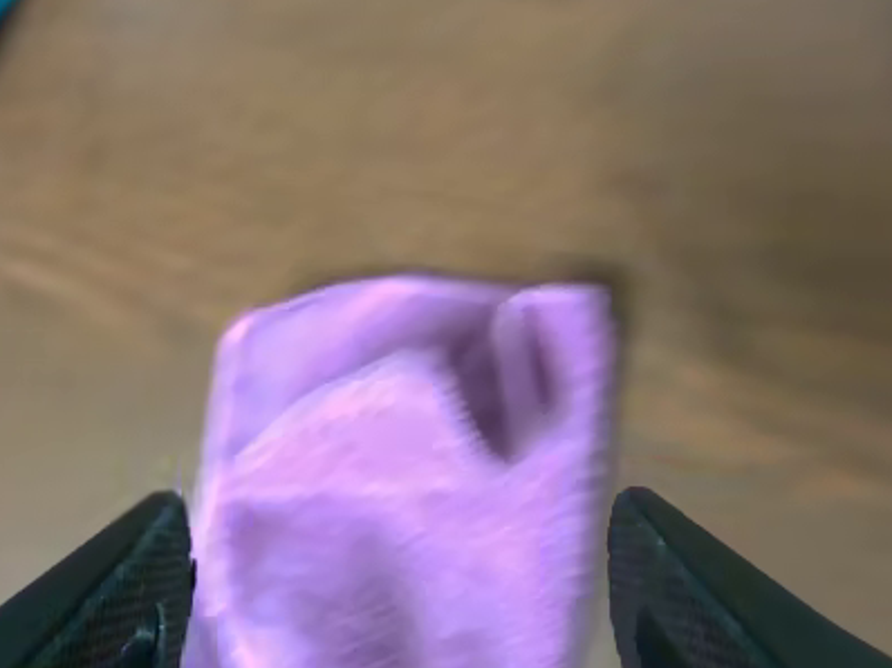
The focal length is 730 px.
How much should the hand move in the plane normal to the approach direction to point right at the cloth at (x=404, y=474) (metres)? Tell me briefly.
You'd move 0.004 m to the right and 0.093 m down.

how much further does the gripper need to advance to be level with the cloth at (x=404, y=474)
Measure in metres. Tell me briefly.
I'd say 0.129 m.

